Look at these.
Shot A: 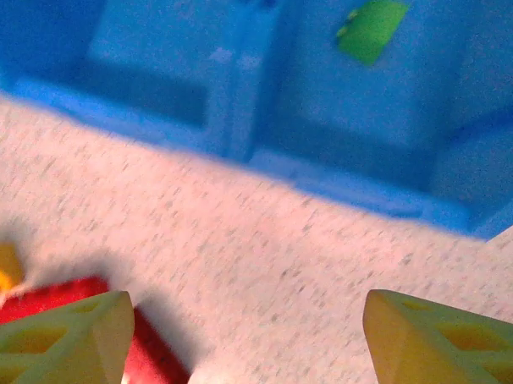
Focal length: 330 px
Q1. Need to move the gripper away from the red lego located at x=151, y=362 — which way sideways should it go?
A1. Right.

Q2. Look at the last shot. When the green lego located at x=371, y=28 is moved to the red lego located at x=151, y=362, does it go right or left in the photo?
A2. Left.

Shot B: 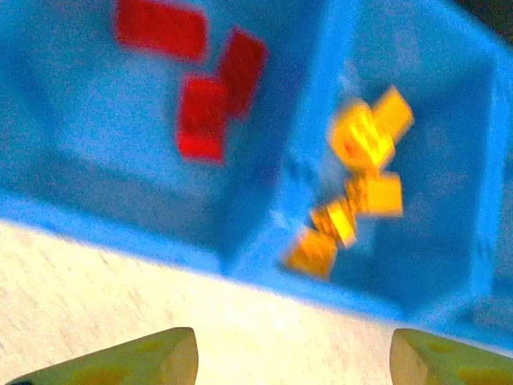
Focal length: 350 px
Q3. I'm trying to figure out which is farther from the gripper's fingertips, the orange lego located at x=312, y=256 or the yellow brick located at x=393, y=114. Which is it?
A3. The yellow brick.

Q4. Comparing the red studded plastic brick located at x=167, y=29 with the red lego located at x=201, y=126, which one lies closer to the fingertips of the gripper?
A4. The red lego.

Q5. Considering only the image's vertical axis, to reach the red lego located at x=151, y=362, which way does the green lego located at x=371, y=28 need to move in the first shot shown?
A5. Down.

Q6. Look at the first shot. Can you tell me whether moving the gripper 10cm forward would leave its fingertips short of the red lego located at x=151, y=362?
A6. No.

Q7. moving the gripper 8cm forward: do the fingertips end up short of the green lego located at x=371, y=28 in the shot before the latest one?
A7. Yes.

